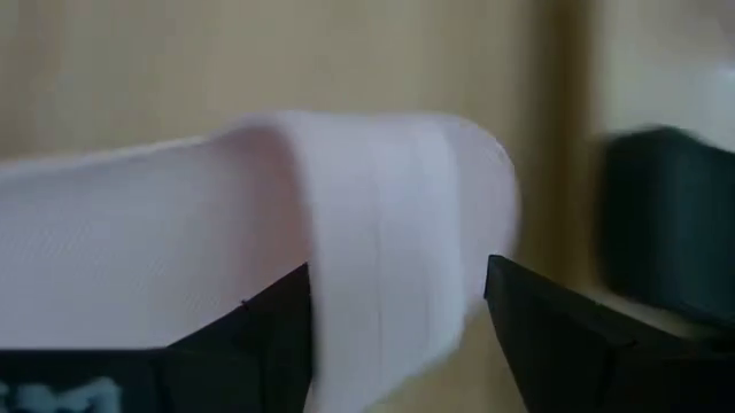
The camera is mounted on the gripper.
[INFO] estimated depth of the spot at pixel 324,131: 11.3 cm.
[INFO] the spot at pixel 419,55 or the spot at pixel 329,127 in front: The spot at pixel 329,127.
[INFO] the spot at pixel 232,208 observed depth: 13.4 cm.
[INFO] estimated depth of the spot at pixel 698,265: 15.8 cm.
[INFO] the spot at pixel 121,311 camera distance: 12.0 cm.
[INFO] the spot at pixel 273,211 distance from lens: 13.8 cm.
[INFO] distance between the spot at pixel 232,208 and the spot at pixel 419,55: 11.7 cm.
